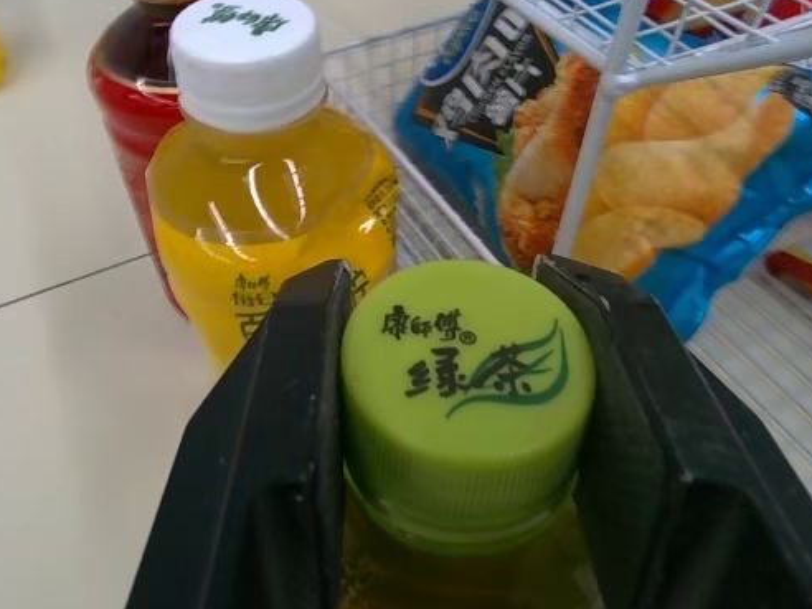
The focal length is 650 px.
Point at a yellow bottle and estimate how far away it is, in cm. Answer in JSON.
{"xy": [266, 188], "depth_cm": 13.6}
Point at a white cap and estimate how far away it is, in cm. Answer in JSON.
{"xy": [245, 48], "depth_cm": 12.1}
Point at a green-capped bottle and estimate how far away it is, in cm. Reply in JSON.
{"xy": [469, 372], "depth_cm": 7.2}
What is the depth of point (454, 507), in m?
0.068
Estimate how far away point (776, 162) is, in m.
0.191
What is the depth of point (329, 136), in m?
0.145
